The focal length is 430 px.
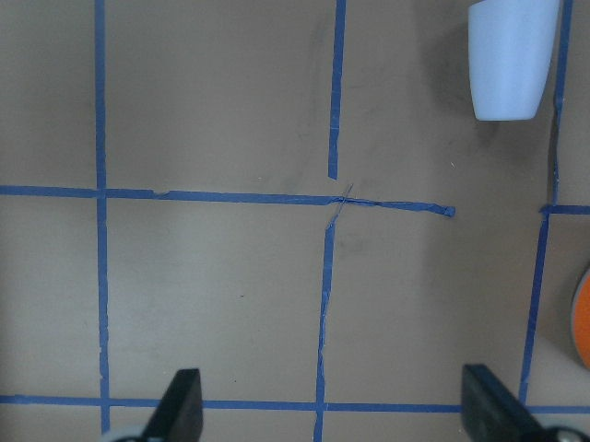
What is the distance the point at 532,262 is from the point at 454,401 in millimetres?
184

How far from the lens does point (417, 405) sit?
495 millimetres

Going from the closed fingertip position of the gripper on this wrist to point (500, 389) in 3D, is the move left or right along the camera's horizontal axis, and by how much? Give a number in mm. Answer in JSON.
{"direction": "right", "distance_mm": 48}

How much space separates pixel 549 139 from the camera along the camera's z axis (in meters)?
0.462

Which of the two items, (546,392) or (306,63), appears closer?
(306,63)

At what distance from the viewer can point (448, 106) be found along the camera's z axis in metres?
0.454

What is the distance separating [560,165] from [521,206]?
0.202ft

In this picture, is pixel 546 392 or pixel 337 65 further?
pixel 546 392

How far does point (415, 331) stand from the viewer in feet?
1.587

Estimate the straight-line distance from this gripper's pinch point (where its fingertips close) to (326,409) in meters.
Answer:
0.368

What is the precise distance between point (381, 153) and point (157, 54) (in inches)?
9.94

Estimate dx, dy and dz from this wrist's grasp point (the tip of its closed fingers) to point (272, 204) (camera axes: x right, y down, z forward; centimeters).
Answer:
(-3.8, -7.7, 29.9)

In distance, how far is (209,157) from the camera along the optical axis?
1.479 ft

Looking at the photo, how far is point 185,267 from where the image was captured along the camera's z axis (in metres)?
0.465

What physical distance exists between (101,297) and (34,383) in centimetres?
12.8

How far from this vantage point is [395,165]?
0.458 meters

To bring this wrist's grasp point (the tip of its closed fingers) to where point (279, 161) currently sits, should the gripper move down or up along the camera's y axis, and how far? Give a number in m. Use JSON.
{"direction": "up", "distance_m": 0.123}

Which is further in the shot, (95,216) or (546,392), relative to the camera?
(546,392)

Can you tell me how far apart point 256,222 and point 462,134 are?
0.239 metres

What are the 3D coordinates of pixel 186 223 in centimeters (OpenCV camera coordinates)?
(-11.7, 0.1, 45.9)

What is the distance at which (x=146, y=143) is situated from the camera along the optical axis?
447 mm

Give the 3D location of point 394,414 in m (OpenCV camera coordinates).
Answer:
(0.114, 0.224, 0.496)

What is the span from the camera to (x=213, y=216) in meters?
0.459

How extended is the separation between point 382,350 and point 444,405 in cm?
10.2

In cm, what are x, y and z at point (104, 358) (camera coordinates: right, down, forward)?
(-21.3, 15.2, 47.6)
